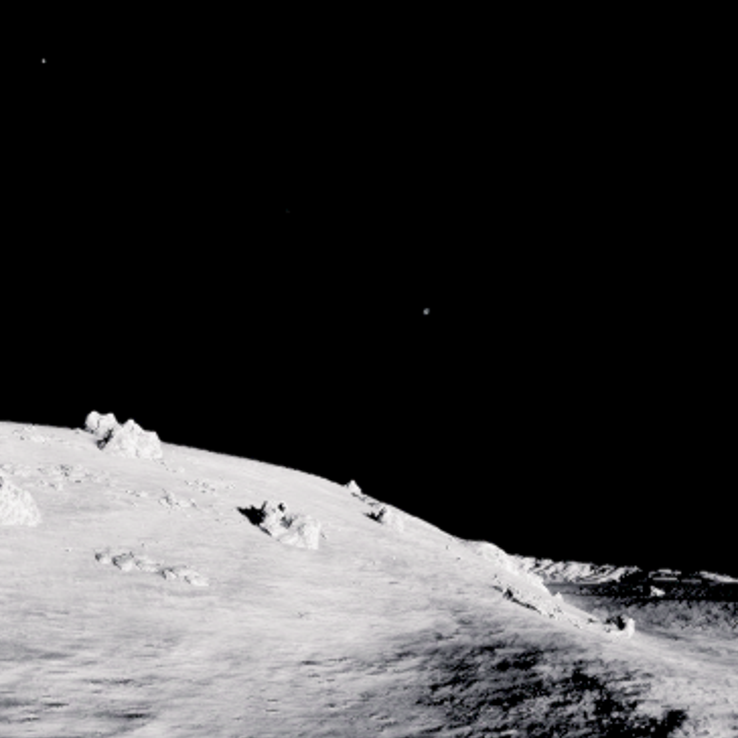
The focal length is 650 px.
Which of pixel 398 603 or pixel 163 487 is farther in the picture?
pixel 163 487

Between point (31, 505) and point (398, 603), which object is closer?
point (31, 505)

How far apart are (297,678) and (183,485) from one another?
38.5 metres

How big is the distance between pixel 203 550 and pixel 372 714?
25.0 m

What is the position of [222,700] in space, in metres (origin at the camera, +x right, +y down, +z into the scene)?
(-5.05, 11.48, 20.37)

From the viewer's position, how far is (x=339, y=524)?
6958 cm

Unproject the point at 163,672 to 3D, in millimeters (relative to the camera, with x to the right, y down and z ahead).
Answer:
(-7791, 11575, 22335)

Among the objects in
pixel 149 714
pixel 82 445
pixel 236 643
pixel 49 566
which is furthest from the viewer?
pixel 82 445

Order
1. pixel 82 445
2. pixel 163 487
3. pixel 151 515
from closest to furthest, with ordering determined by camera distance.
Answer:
pixel 151 515
pixel 163 487
pixel 82 445

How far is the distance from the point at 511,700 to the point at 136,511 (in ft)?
110

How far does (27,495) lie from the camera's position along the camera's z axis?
38269 mm

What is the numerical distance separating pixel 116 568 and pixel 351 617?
14.2 meters

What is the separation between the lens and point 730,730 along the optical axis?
21552 mm

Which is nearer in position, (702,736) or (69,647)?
(702,736)

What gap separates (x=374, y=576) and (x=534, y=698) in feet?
87.9

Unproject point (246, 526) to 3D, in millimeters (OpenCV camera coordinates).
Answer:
(-10758, 13991, 53680)

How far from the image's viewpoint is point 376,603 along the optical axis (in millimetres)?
42175

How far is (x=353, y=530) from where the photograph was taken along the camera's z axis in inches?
2733

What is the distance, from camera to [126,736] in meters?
15.8

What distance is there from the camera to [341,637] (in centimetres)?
3314

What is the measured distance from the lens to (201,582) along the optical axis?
35.6 metres

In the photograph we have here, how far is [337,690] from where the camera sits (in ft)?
79.2

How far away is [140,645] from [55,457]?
3688 cm
